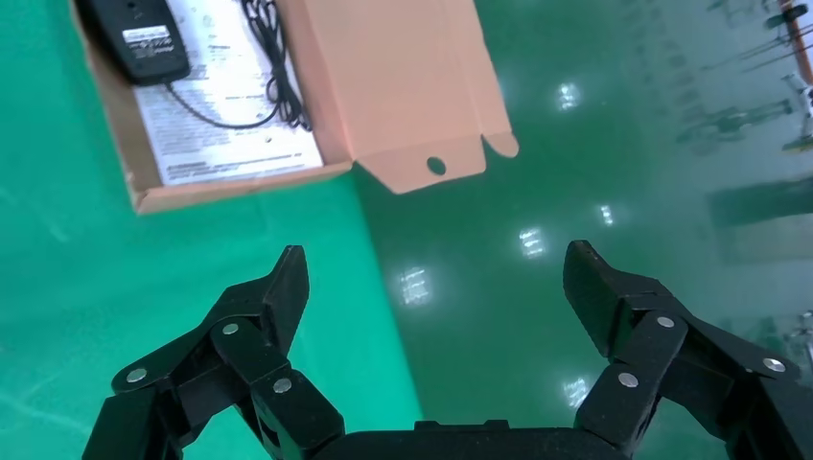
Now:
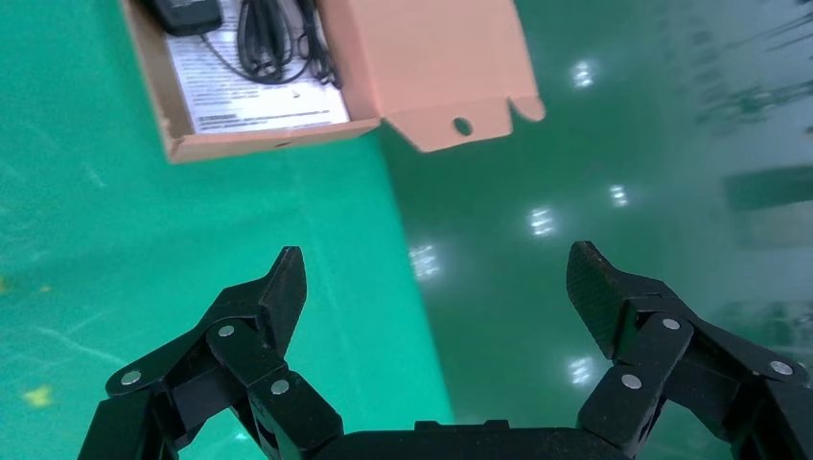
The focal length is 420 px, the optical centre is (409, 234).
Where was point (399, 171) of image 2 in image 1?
[376, 207]
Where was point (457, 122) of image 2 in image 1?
[431, 161]
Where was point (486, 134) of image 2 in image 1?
[460, 173]
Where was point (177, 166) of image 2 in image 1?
[145, 217]
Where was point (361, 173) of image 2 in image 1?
[337, 212]
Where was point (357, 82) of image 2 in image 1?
[328, 124]
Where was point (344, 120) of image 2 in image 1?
[317, 162]
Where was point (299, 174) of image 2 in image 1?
[272, 217]
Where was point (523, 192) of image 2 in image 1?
[507, 220]
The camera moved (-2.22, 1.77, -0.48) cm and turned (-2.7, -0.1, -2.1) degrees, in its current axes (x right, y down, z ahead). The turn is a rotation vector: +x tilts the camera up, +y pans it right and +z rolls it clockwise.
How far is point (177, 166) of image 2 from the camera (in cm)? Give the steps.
Match in image 1: (145, 217)
Lens distortion: small
Corrected for the turn = (145, 217) rotated by (2.7, 0.1, 2.1) degrees = (146, 187)
Shift in x = 146 - 177 = -31 px
Pixels from centre = 146 - 409 = -263 px
Depth = (focal length · move right - pixels from centre · move ahead) / shift = (420 · (-2.22) - (-263) · (-0.48)) / (-31) = (-932.4 - 126.24) / (-31) = -1058.64 / (-31) = 34.1 cm
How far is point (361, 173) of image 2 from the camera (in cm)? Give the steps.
Match in image 1: (337, 212)
Lens distortion: small
Corrected for the turn = (337, 212) rotated by (2.7, 0.1, 2.1) degrees = (339, 189)
Shift in x = 339 - 361 = -22 px
Pixels from centre = 339 - 409 = -70 px
Depth = (focal length · move right - pixels from centre · move ahead) / shift = (420 · (-2.22) - (-70) · (-0.48)) / (-22) = (-932.4 - 33.6) / (-22) = -966 / (-22) = 43.9 cm
